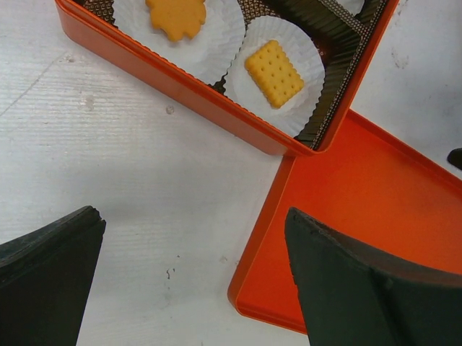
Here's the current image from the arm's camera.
The paper cup at (269,28) appears at a camera distance of 247 millimeters.
With respect to the fingers, the paper cup at (269,28) is located on the right.
